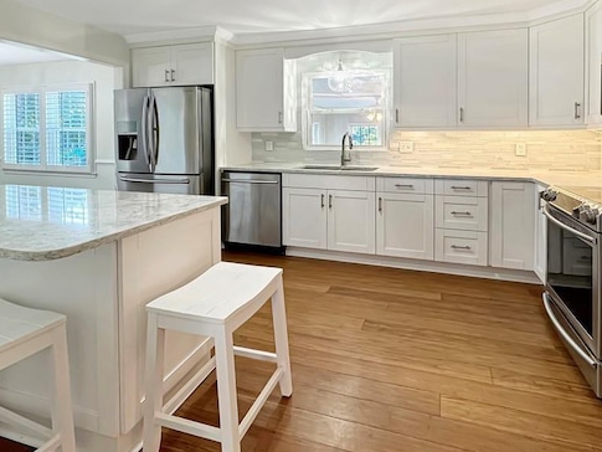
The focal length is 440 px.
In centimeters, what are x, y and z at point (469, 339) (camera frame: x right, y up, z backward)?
(100, -67, -259)

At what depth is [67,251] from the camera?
121 centimetres

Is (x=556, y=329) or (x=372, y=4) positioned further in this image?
(x=372, y=4)

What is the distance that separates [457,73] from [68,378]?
12.3ft

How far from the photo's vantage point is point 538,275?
3411 mm

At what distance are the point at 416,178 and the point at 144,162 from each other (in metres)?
2.74

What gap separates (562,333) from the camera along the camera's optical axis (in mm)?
2363

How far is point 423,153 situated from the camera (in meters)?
4.39

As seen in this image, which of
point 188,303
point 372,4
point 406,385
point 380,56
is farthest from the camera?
point 380,56

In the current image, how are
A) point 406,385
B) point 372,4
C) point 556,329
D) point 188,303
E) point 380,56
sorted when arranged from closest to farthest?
point 188,303
point 406,385
point 556,329
point 372,4
point 380,56

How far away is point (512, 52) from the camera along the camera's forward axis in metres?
3.74

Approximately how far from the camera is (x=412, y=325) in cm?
280

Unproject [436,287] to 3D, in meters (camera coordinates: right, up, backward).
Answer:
(1.10, -0.50, -3.56)

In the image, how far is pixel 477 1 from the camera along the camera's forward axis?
134 inches

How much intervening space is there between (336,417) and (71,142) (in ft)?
18.9

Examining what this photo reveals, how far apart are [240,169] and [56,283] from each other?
10.1 ft

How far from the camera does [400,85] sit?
4.10 metres

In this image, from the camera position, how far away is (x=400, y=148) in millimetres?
4495

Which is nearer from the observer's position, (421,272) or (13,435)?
(13,435)

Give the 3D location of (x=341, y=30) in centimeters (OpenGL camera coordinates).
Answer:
(40, 188, -421)

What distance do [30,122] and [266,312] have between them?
214 inches

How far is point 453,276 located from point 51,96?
5.80 m
